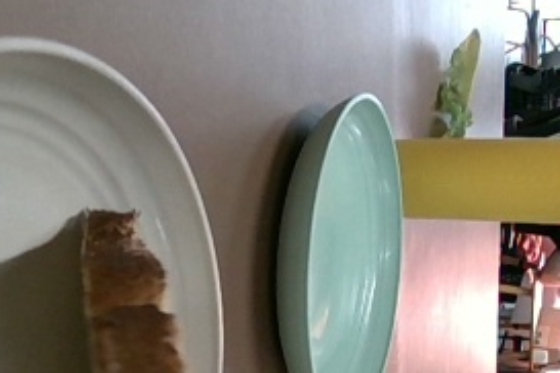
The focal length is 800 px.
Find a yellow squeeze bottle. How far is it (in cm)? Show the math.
Position in the image: (548, 181)
Endpoints: (533, 140), (533, 222)
Size in the image = 222 − 140 = 82 px
Real size ≈ 6.2 cm
Depth = focal length × real size ÷ size in the image = 800 × 6.2 ÷ 82 = 60.5 cm
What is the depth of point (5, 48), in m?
0.189
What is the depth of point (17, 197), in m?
0.224
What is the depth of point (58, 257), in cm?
24.2
